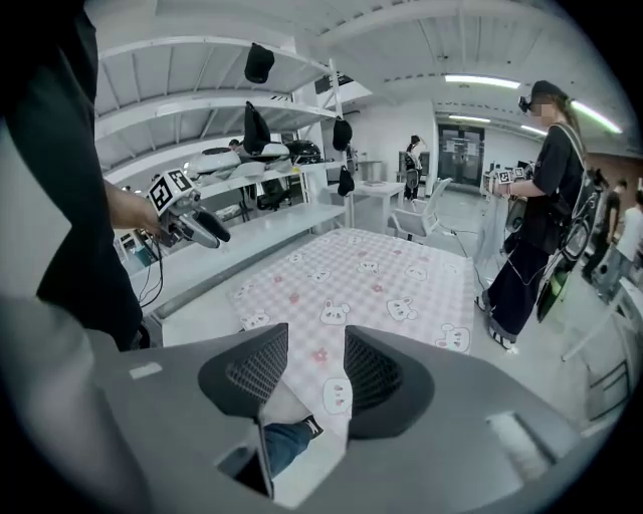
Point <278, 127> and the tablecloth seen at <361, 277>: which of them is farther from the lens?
Point <278, 127>.
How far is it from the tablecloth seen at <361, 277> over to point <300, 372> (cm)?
Approx. 34.8 centimetres.
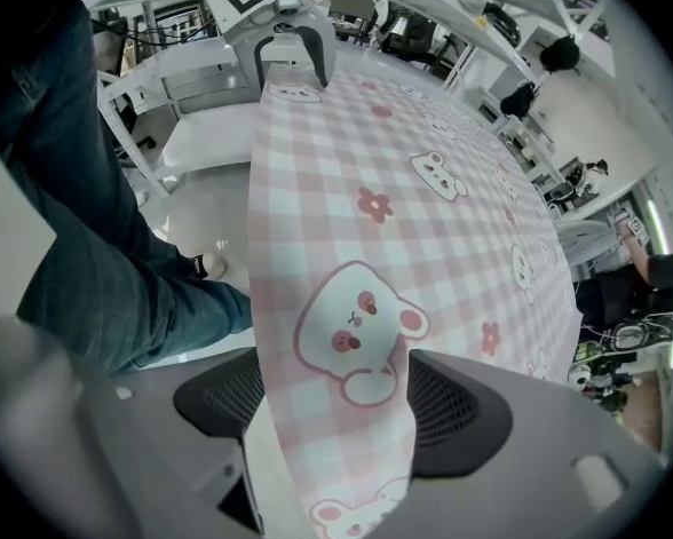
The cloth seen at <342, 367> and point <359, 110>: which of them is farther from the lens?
Point <359, 110>.
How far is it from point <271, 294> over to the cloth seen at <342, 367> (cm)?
Approx. 6.2 centimetres.
